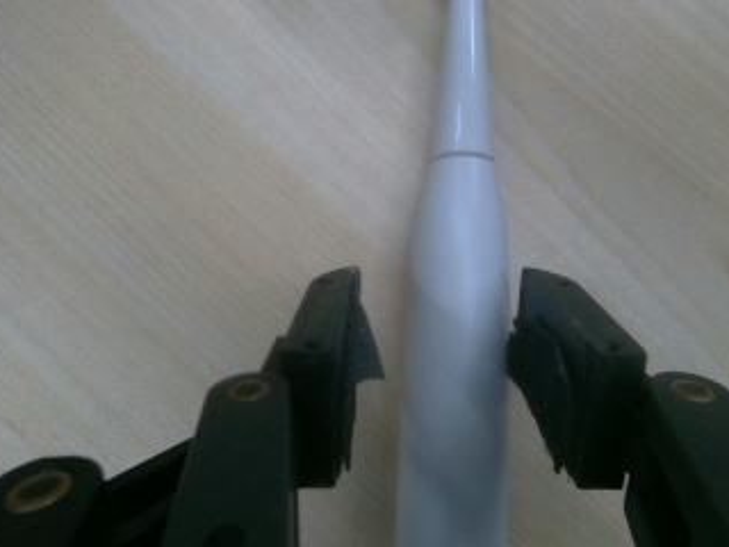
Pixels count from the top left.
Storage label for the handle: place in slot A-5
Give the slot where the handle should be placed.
The handle should go in slot A-5.
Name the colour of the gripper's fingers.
Black
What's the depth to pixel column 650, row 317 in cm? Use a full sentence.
The distance between the camera and pixel column 650, row 317 comes out to 13.2 cm.
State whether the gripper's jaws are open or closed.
Open
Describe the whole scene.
A smooth, pale handle that narrows towards the top, resembling an electric toothbrush, lies on a light wood-grain surface. Two dark gripper fingers with worn-looking pads reach in from the bottom, one on each side of it.
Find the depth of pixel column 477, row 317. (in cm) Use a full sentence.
The image puts pixel column 477, row 317 at a depth of 9.4 cm.
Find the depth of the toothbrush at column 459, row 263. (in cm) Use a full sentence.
The estimated depth of the toothbrush at column 459, row 263 from the camera is 9.6 cm.
